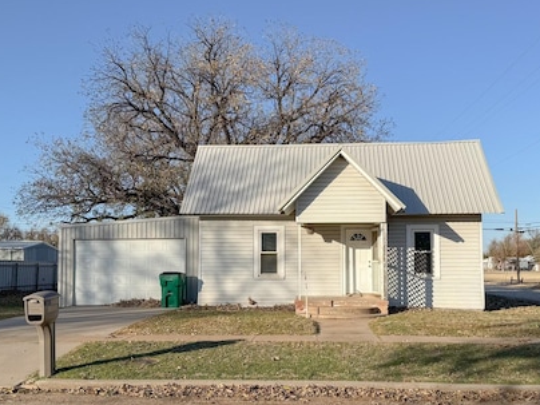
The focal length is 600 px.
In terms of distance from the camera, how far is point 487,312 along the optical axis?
17.2 meters

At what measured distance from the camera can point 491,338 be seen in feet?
38.0

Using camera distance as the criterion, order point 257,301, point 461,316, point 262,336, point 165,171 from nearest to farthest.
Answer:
point 262,336, point 461,316, point 257,301, point 165,171

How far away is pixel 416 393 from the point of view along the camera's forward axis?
25.2ft

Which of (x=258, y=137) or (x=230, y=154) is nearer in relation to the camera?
(x=230, y=154)

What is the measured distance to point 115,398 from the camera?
7.65 meters

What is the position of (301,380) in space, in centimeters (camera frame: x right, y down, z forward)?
(43, 246, 819)

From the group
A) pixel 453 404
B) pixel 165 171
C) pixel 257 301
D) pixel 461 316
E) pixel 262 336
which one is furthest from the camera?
pixel 165 171

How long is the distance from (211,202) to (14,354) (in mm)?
9766

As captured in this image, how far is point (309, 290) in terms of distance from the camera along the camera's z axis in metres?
18.5

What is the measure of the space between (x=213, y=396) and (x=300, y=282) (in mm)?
10569

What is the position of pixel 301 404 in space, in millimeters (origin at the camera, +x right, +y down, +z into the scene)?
(387, 2485, 7269)

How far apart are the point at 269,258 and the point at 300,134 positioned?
578 inches

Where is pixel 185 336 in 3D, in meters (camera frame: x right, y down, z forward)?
(-1.72, 2.71, 12.09)

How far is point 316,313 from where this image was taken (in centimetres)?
1598

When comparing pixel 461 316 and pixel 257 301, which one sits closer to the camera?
pixel 461 316

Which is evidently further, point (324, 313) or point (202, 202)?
point (202, 202)

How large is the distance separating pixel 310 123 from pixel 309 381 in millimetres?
25474

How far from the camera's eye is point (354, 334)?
40.9 feet

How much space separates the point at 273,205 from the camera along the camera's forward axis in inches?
754

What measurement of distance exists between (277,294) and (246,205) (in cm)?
301

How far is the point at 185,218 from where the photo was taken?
21100mm

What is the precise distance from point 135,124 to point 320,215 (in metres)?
17.2
